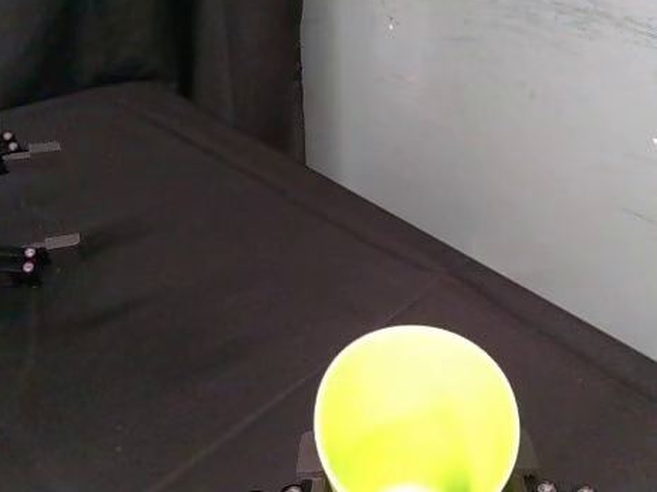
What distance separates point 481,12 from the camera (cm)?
67.0

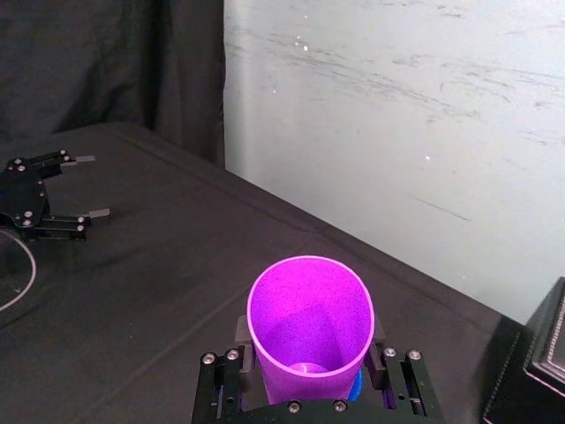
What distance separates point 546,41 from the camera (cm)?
47.2

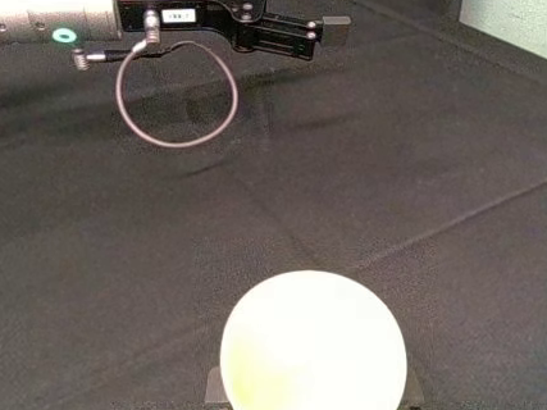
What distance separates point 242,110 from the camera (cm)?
45.4

